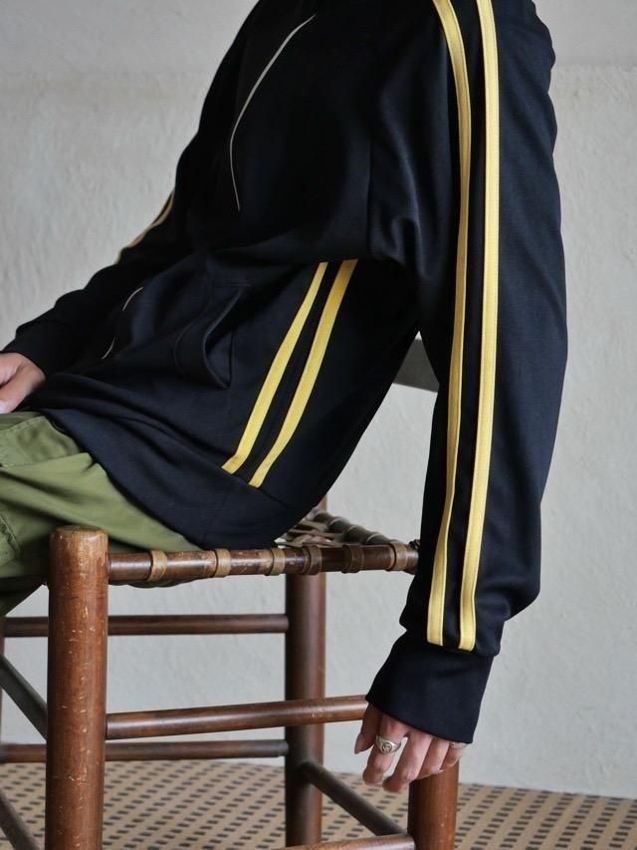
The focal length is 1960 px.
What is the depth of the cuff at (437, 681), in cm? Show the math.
Opposite edges: (377, 672), (481, 705)
Actual size ≈ 8.9 cm
Apparent size = √((481 − 377)² + (705 − 672)²) = 109 px
Depth = focal length × actual size / apparent size = 1960 × 8.9 / 109 = 160.0 cm
